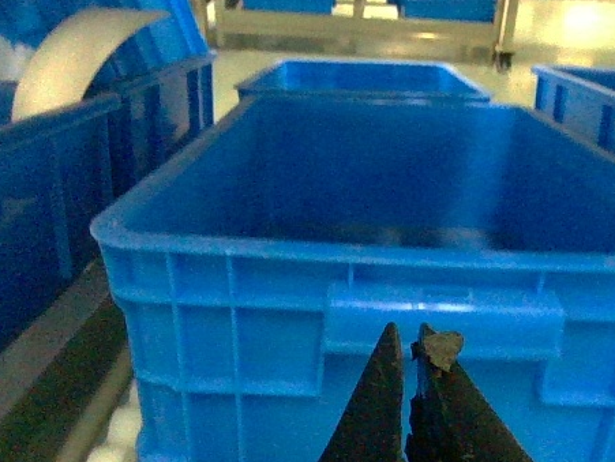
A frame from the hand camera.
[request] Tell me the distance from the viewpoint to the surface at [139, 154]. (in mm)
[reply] 728
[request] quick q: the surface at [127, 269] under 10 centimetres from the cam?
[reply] no
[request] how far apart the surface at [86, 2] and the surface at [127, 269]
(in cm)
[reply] 52.1
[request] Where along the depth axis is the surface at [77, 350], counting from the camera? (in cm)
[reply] 42.3
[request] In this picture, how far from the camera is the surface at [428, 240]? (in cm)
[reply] 62.7
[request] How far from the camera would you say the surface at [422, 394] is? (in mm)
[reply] 89
